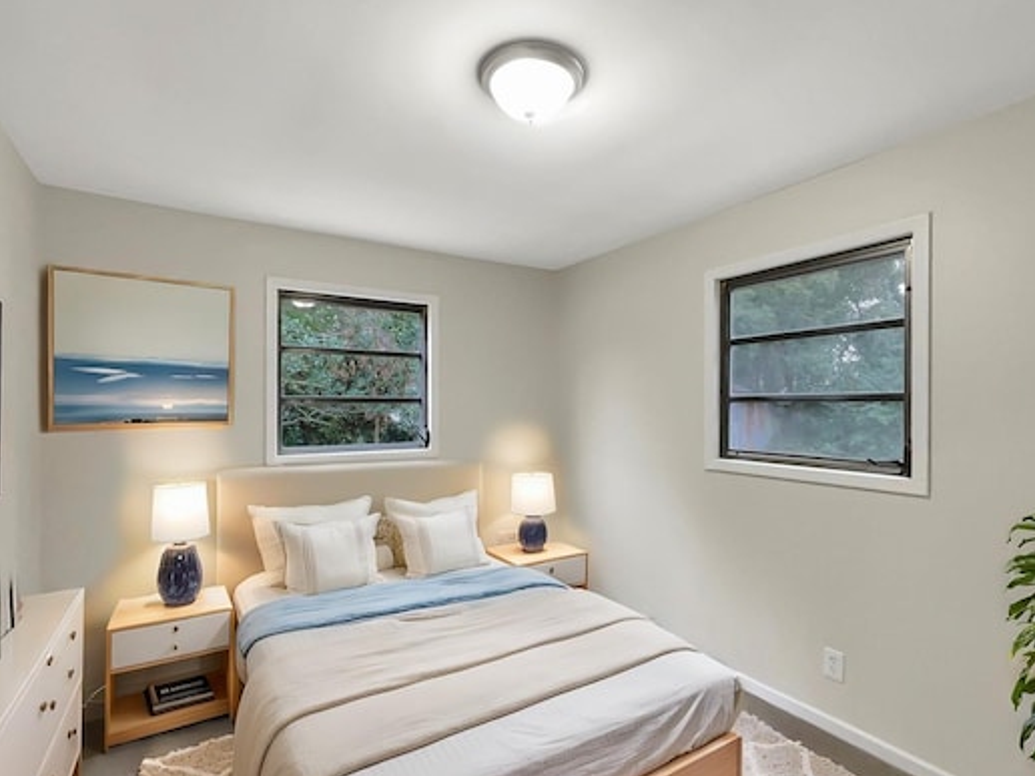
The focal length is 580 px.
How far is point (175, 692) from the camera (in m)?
2.789
